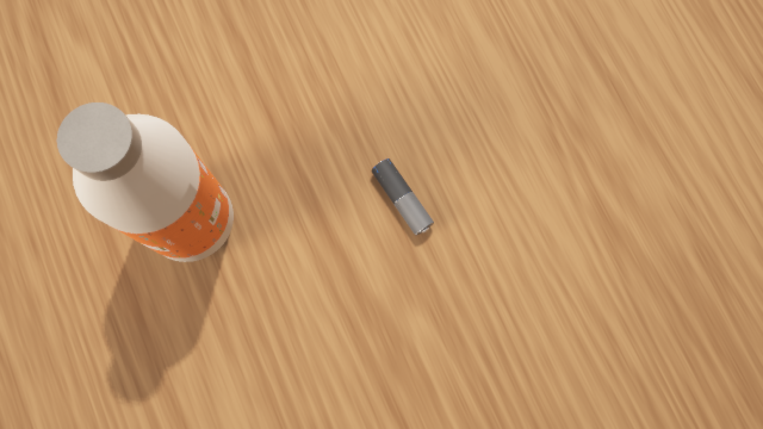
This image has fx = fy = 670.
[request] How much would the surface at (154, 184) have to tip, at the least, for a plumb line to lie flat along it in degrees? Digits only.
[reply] 26
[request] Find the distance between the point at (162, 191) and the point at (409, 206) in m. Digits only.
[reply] 0.158
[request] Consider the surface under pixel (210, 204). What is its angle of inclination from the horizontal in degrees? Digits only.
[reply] 90
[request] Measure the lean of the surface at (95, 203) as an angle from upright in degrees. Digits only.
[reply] 26
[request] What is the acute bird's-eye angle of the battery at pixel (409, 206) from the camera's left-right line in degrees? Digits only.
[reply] 56
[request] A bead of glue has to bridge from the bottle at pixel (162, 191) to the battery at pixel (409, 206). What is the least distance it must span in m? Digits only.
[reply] 0.090
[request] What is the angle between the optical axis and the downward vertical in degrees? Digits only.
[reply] 13
